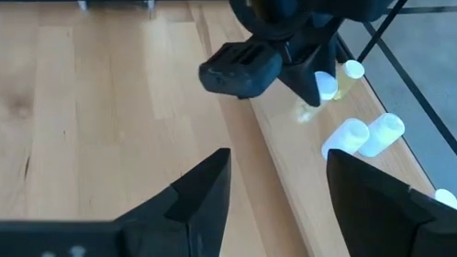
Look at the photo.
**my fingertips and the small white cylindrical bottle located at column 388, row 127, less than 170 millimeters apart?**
no

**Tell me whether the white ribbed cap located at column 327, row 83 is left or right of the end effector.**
Confirmed: right.

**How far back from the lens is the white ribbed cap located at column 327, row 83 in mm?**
Close to 287 millimeters.

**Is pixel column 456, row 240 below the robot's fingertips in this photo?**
Yes.

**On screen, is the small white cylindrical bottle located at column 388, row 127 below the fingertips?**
No.

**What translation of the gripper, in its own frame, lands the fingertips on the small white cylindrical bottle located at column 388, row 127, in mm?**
Move the gripper 152 millimeters right, 81 millimeters down and 226 millimeters forward.

